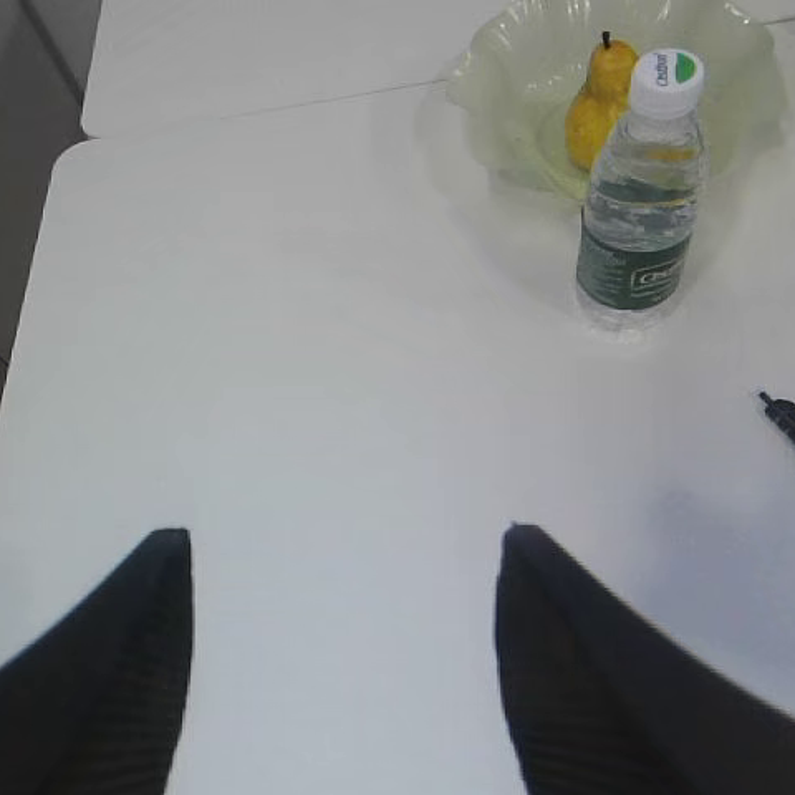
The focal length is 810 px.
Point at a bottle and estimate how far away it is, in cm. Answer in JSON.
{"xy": [651, 166], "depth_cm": 40.8}
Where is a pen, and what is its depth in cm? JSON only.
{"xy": [792, 421], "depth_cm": 45.4}
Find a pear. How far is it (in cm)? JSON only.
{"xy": [600, 100], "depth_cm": 54.0}
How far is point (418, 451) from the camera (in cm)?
49.6
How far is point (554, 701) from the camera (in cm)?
9.4
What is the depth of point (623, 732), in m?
0.073
